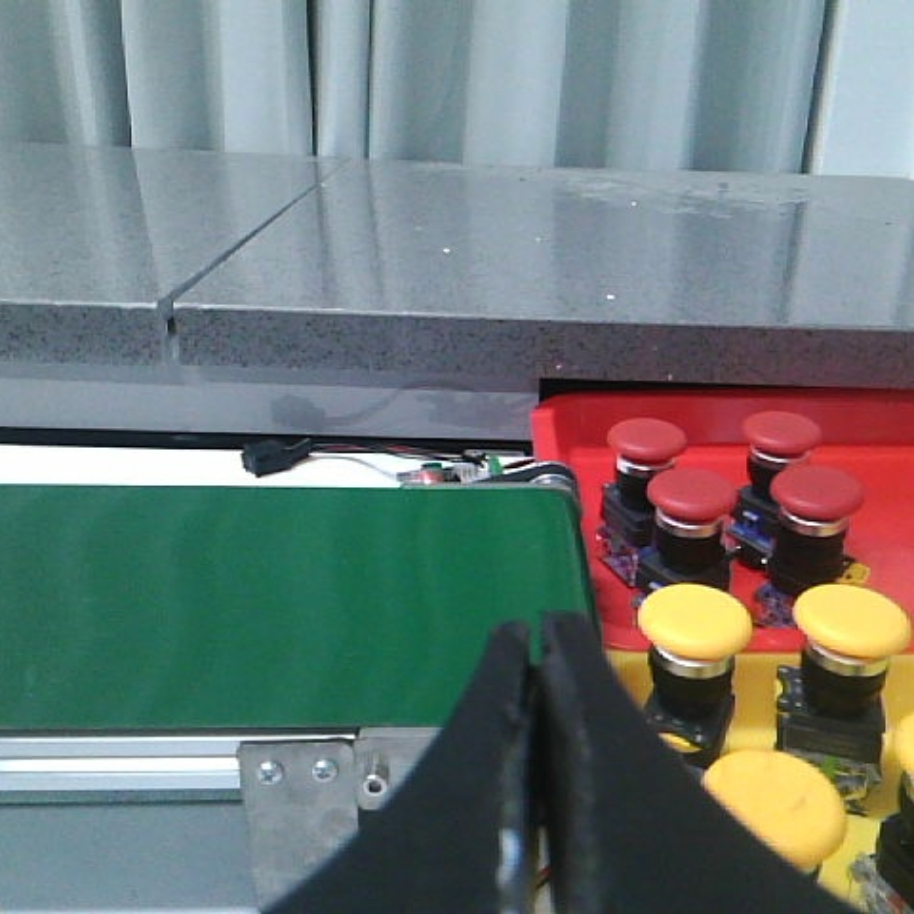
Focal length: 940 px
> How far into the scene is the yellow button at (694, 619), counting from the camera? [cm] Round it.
32 cm
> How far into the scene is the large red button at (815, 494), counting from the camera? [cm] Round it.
39 cm
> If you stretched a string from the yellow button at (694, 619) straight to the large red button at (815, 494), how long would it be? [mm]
108 mm
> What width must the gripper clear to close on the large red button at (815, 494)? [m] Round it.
0.04 m
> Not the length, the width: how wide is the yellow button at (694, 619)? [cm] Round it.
4 cm
